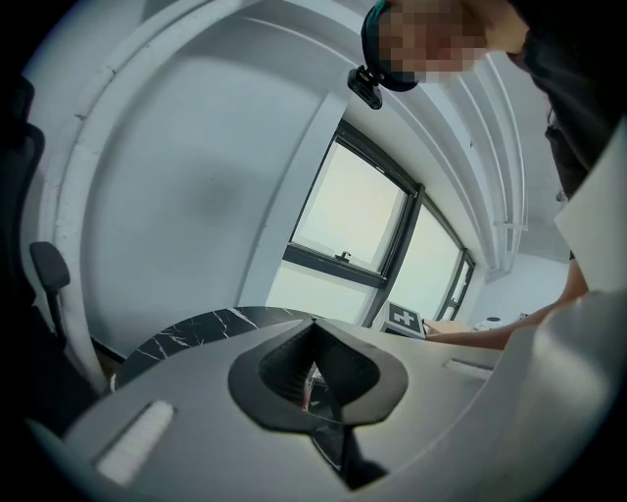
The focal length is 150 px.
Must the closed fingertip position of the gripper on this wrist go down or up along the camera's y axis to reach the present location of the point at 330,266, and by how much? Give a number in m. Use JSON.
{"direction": "down", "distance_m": 0.063}

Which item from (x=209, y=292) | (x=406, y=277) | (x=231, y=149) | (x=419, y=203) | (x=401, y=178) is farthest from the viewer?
(x=406, y=277)

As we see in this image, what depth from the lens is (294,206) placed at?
0.477m

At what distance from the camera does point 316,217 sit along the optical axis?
904 mm

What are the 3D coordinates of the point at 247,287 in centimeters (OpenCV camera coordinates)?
(-22.4, 13.8, 47.2)

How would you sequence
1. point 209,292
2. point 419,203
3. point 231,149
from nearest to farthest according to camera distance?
point 231,149, point 209,292, point 419,203

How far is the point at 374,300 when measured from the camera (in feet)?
3.657

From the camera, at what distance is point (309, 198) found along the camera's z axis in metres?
0.864

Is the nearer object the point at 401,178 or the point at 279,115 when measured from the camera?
the point at 279,115

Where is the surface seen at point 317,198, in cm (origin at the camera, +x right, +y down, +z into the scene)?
(3.2, -30.3, 88.2)

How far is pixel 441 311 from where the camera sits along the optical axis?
1746 millimetres

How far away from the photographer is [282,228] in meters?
0.478

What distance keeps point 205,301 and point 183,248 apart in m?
0.194

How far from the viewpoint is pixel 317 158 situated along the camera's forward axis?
472 millimetres

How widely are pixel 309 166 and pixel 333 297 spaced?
0.876 m

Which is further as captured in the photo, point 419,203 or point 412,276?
point 412,276

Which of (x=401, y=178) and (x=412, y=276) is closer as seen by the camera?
(x=401, y=178)

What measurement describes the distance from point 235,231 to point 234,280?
165 mm

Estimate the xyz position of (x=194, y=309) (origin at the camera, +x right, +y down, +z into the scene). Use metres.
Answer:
(-0.420, 0.220, 0.419)

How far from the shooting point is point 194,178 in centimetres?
36.4

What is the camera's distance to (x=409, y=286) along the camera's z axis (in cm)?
133.3

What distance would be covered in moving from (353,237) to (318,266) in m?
0.334

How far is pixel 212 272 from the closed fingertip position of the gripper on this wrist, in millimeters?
466

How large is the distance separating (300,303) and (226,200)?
2.564 feet

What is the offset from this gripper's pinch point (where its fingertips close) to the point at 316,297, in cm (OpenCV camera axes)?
(2.1, 29.4, 88.2)

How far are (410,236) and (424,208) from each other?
440 millimetres

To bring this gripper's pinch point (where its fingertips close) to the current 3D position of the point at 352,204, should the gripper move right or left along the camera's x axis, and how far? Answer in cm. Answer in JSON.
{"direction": "right", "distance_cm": 26.0}
